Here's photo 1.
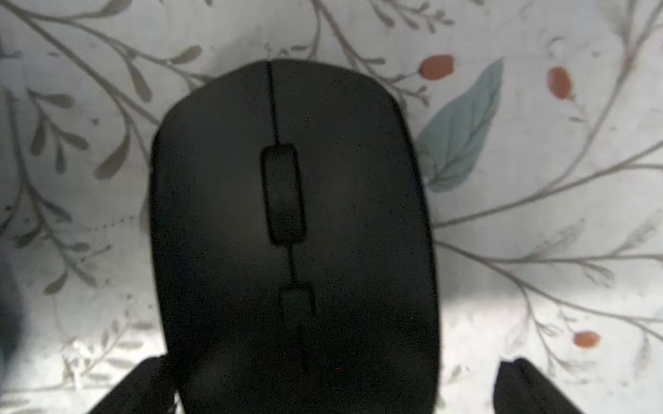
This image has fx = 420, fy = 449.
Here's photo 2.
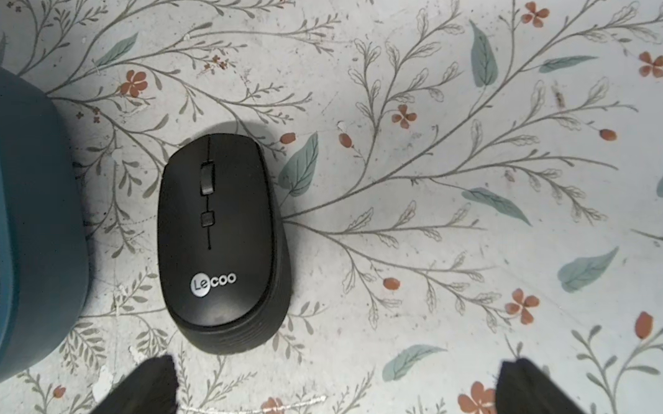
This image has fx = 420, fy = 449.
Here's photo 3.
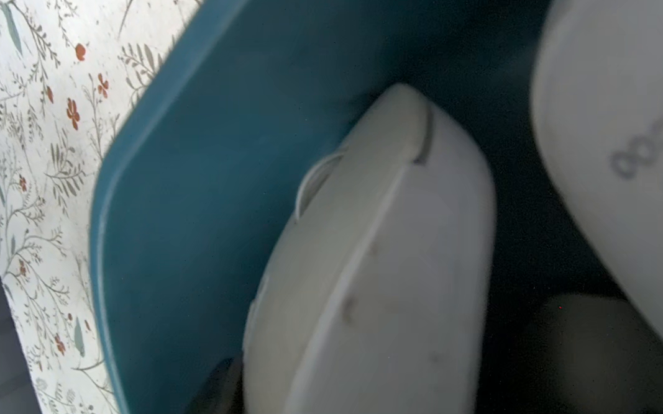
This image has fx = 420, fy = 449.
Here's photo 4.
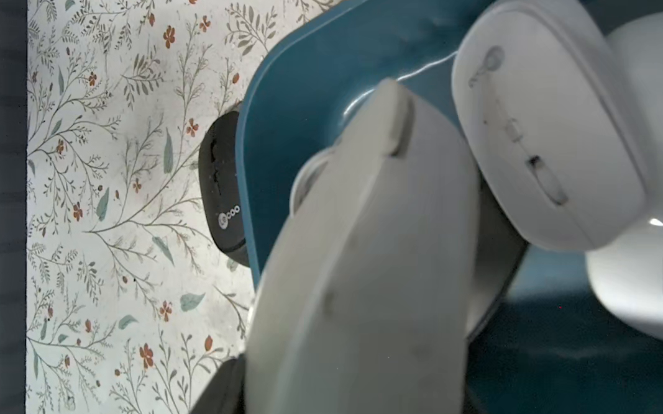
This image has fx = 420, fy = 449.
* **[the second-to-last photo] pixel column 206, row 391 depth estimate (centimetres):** 8.7
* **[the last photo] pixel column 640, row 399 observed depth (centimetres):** 15.0
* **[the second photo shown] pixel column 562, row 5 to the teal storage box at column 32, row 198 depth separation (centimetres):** 2.9
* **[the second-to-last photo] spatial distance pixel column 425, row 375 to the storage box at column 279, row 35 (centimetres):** 5.1
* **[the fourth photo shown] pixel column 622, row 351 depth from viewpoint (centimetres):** 17.1
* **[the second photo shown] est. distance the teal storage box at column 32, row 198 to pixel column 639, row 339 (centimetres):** 27.8
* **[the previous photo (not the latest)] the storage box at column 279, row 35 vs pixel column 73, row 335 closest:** storage box at column 279, row 35
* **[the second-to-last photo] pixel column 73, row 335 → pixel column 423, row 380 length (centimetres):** 35.6
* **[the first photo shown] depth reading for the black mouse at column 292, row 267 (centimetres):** 8.2
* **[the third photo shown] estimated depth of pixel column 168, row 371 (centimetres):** 9.9
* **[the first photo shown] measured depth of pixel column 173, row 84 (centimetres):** 9.4
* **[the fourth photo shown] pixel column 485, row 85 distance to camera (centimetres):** 15.7
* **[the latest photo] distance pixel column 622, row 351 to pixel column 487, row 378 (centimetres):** 5.3
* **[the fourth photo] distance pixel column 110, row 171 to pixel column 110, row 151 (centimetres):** 1.8
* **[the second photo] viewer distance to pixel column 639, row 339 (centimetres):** 20.2
